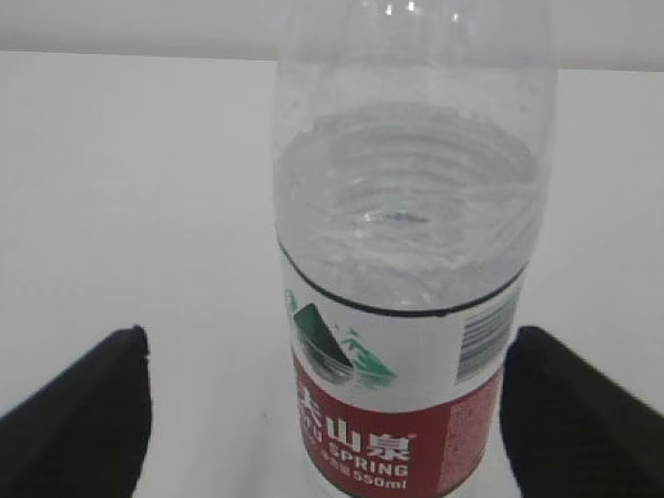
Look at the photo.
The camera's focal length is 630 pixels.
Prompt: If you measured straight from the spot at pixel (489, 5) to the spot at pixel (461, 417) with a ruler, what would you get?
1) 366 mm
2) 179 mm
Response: 1

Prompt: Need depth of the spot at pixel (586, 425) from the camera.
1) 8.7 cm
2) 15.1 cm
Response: 1

